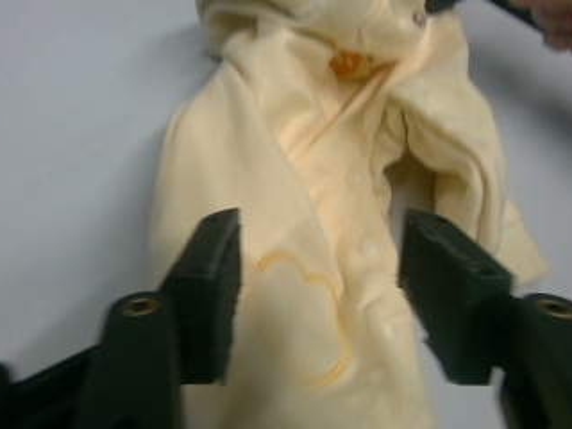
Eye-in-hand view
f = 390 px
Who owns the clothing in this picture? I can't tell who owns it from the photo.
Is distance camera to pixel column 27, row 345 smaller than 8 centimetres? Answer yes or no. No
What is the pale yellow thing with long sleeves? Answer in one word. Shirt
Which sits further from the lens, pixel column 553, row 272 or pixel column 447, row 410? Tell me briefly. Pixel column 553, row 272 is more distant.
Give me the range from the camera to the garment at column 311, row 161. Tell me briefly. Somewhere near 21.5 centimetres.
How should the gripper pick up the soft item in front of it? Pinch a fold of the cloth gently and lift slowly so that it doesn't snag or stretch.
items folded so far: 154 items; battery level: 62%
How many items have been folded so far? So far, 154 items have been folded.
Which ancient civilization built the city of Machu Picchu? Machu Picchu was built by the Inca in the 15th century.
Distance from the garment at column 311, row 161 to pixel column 353, row 92? Tell me briefly. Roughly 6.1 centimetres in a straight line.
